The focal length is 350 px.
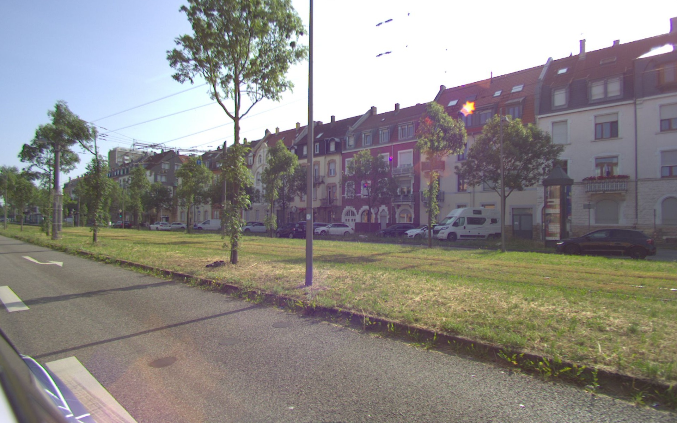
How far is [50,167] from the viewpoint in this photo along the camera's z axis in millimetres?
25814

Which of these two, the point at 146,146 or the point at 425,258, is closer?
the point at 425,258

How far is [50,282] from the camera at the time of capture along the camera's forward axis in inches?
315

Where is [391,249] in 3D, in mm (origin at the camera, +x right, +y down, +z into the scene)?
(2640, 1752, 16049)

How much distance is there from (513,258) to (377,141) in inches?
1326

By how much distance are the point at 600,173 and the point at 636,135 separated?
3692 millimetres

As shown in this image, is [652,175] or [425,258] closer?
[425,258]

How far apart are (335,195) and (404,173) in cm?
1435

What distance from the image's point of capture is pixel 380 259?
12.1m

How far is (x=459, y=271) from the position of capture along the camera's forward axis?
358 inches

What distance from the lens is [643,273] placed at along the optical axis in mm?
8798

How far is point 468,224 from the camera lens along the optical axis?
1073 inches

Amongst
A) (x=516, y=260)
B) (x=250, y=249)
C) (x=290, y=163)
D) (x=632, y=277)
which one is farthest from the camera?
(x=290, y=163)

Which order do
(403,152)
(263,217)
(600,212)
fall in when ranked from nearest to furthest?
1. (600,212)
2. (403,152)
3. (263,217)

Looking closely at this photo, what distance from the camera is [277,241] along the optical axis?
22.3 meters

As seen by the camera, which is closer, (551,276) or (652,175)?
(551,276)

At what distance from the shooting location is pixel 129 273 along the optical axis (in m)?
9.51

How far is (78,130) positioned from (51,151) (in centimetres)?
1357

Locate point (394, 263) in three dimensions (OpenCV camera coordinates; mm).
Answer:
(1913, 1602, 10926)

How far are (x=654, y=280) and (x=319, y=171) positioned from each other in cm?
4502

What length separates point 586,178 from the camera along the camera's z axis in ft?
96.4

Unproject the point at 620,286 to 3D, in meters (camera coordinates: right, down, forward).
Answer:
(5.83, 1.50, 7.14)

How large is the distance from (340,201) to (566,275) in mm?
40715
